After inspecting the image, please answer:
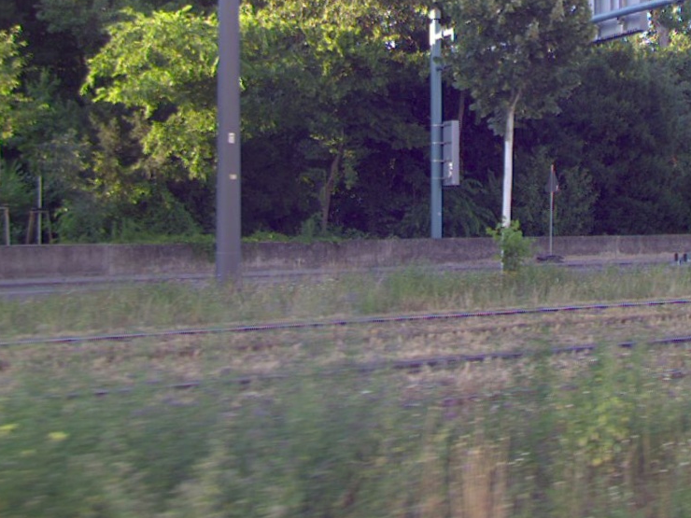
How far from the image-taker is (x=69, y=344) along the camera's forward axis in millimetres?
9020

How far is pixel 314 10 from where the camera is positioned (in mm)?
30284

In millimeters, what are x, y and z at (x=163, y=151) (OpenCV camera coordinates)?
(-5026, -2939, 26428)

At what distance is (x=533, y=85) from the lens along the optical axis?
1571cm

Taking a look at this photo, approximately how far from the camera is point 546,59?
15.2 metres

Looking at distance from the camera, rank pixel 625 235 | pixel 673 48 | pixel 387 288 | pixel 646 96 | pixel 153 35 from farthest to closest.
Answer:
pixel 673 48 > pixel 646 96 > pixel 625 235 > pixel 153 35 > pixel 387 288

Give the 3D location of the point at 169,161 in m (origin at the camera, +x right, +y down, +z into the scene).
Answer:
(-4.95, -2.72, 26.82)

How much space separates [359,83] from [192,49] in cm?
614

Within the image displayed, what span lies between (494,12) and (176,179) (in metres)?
14.2

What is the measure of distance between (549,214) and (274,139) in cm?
931

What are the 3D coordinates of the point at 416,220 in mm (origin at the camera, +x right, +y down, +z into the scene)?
(2387, -1206, 30074)

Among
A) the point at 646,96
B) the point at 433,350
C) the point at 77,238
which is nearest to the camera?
the point at 433,350

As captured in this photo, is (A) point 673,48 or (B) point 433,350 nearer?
(B) point 433,350

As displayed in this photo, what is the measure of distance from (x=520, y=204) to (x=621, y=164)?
5.50 metres

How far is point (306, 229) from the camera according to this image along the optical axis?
26621 millimetres

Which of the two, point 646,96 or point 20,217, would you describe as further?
point 646,96

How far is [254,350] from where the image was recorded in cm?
850

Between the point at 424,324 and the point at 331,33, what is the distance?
1736cm

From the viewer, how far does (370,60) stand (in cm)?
2734

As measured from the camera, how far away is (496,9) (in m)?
14.6

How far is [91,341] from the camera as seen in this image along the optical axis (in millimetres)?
9067

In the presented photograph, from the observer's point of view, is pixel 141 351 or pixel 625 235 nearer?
pixel 141 351

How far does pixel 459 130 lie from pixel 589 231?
6.99 metres
